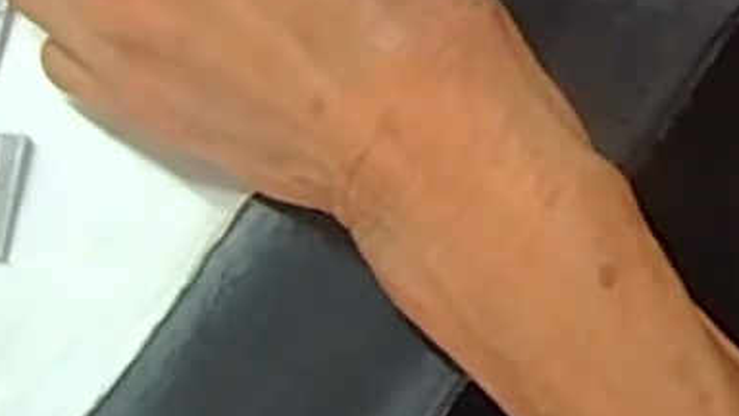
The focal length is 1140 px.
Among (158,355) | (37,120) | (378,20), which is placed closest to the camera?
(378,20)

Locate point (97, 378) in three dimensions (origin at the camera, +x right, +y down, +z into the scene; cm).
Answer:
(-5.5, 3.4, 23.0)

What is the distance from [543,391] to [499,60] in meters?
0.060

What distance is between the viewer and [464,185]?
0.638ft

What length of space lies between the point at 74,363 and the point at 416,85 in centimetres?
9.6

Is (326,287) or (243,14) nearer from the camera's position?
(243,14)

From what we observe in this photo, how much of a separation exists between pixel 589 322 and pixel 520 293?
13 mm

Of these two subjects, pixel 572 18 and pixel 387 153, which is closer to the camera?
pixel 387 153

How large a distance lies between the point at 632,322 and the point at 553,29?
80mm

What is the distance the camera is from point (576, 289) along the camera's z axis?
192mm

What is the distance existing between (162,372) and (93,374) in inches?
0.56

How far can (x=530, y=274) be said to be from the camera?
194 mm

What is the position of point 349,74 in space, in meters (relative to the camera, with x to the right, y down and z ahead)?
(-0.003, -0.023, 0.192)

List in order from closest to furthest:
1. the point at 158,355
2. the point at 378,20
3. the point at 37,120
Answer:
the point at 378,20
the point at 158,355
the point at 37,120

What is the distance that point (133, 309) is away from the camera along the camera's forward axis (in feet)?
0.774

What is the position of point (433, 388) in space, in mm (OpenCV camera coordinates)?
(13, 36, 227)

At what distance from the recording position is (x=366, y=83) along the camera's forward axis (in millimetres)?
191

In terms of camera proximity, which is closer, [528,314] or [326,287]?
[528,314]

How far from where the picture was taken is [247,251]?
0.234 m

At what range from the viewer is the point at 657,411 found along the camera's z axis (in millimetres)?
193

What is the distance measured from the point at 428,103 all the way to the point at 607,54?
68 mm

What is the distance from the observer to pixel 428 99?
0.192 meters

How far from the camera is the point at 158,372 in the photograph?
229mm
